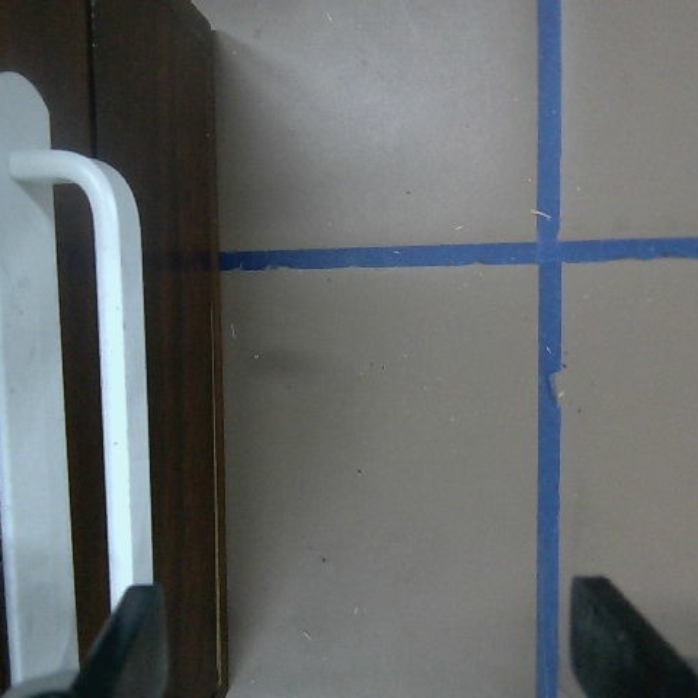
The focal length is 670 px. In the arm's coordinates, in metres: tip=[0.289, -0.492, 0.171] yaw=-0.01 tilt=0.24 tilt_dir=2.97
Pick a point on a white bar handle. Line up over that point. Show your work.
White bar handle: at (21, 166)
Going straight down, the gripper lands at: (421, 449)
Error right in the image ≈ -0.090 m
Error up in the image ≈ 0.107 m
Image right, in the arm's axes = (cos(yaw), sin(yaw)) = (cos(-0.01), sin(-0.01)) = (1.000, -0.010)
Image up, in the arm's axes = (-sin(yaw), cos(yaw)) = (0.010, 1.000)
Move = error right × image right + error up × image up = -0.090 × (1.000, -0.010) + 0.107 × (0.010, 1.000) = (-0.089, 0.108) m
New position = tip + move = (0.289, -0.492) + (-0.089, 0.108) = (0.200, -0.384) m
Length of the move = √((-0.089)² + 0.108²) = 0.140 m
Lined up to begin with (within 0.02 m)? 0.140 ≥ 0.02, so no
